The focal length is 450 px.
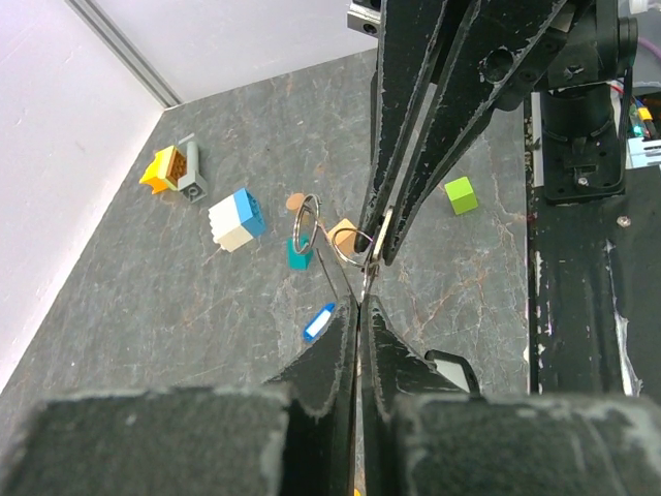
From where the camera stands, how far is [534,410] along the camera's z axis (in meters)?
0.032

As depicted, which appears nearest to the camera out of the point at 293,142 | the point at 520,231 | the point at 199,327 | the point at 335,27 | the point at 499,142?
the point at 520,231

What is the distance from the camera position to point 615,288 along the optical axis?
0.349 meters

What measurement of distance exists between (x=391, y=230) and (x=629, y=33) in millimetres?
323

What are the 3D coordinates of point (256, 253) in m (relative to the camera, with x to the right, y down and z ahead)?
(-0.092, 0.007, 0.573)

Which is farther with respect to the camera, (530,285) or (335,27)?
(335,27)

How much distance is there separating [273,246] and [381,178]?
42.9cm

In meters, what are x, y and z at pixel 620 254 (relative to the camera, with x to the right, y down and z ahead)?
(0.247, 0.006, 0.361)

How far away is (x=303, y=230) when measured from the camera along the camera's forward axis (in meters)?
0.553

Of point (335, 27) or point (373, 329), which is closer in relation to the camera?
point (373, 329)

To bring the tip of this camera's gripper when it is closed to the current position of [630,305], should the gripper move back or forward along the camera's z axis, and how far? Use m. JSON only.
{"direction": "forward", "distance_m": 0.187}

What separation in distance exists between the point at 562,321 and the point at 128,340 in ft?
1.682

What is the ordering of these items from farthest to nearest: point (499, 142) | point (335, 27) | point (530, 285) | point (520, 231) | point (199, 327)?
1. point (335, 27)
2. point (199, 327)
3. point (499, 142)
4. point (520, 231)
5. point (530, 285)

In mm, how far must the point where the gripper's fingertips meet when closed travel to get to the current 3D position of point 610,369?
275

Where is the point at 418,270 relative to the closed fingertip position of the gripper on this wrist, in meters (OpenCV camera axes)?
(0.080, 0.003, 0.301)

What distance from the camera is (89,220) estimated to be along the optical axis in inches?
31.76

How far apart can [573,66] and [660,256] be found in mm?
172

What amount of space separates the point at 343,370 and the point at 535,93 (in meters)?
0.525

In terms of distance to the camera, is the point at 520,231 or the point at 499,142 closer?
the point at 520,231

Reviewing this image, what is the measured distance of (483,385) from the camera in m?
0.358

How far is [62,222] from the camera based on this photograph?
2.557ft

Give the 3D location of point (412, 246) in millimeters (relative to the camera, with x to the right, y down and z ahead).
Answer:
(88, -2, 469)

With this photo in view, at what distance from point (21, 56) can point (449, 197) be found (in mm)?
721

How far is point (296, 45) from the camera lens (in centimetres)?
80.1

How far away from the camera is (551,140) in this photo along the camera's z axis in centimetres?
44.7

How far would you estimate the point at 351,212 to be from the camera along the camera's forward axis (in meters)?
0.538

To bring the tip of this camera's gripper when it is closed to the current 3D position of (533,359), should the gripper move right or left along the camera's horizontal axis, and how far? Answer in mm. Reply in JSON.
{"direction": "right", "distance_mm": 156}
